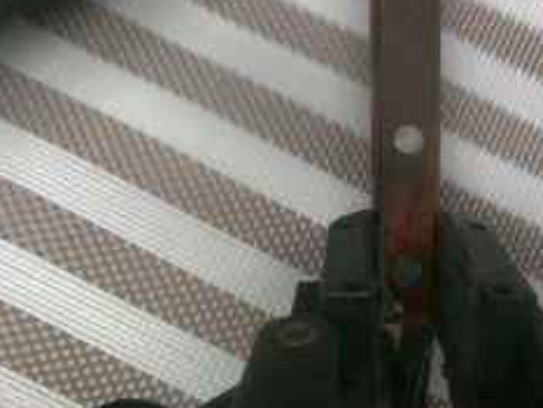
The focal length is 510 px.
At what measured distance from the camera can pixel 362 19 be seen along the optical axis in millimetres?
122

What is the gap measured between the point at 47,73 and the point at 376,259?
0.290 feet

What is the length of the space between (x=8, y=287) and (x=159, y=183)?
3.8 centimetres

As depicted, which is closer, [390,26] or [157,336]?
[390,26]

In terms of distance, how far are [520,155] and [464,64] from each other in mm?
26

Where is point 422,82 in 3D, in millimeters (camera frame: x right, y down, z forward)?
(27, -21, 87)

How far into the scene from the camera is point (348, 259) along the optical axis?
0.254 feet

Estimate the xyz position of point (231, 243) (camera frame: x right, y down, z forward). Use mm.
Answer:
(-8, 9, 114)

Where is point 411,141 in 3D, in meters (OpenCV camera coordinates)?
(0.025, -0.011, 0.087)

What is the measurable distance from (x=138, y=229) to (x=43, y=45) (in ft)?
0.158

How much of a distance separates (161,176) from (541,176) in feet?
0.287

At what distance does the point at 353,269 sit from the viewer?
75mm

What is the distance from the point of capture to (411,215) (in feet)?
0.286

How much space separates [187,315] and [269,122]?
0.047 meters

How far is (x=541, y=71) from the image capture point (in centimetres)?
11.7

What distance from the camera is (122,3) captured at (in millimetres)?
127

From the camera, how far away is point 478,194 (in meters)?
0.112

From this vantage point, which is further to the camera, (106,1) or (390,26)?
(106,1)

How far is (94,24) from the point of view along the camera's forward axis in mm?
126

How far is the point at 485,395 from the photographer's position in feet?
0.220
